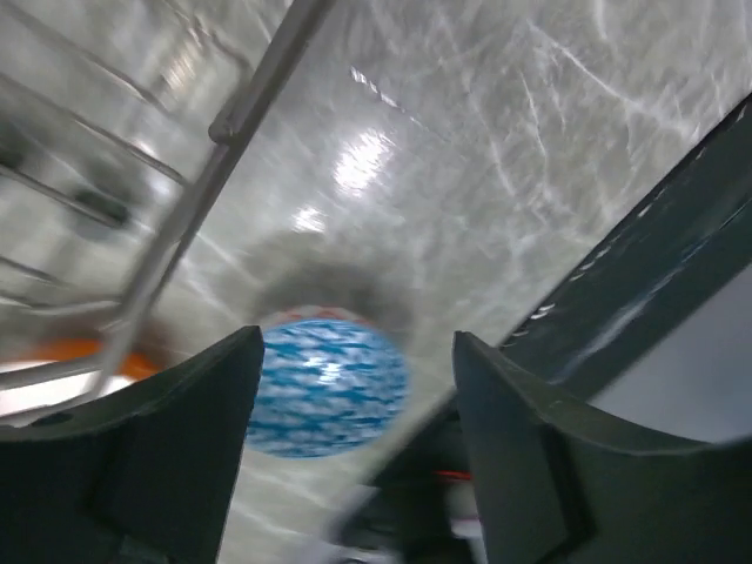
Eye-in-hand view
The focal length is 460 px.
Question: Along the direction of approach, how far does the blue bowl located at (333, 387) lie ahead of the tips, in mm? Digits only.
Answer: 62

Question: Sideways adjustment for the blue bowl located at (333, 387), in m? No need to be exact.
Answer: left by 0.02

